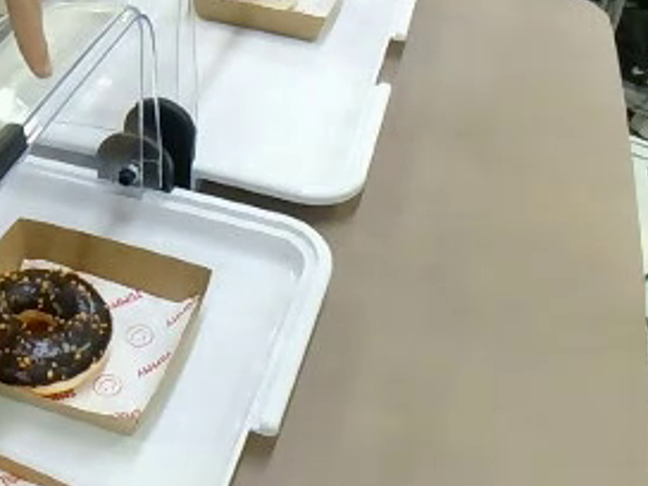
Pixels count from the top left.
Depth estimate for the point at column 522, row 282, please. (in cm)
64.2 centimeters.
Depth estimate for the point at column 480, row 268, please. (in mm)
645 millimeters.
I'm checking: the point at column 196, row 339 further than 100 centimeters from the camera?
Nope.
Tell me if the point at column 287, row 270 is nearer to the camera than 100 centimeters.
Yep.
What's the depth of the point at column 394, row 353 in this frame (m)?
0.570 meters.
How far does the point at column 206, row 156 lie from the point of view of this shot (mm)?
675 millimeters.
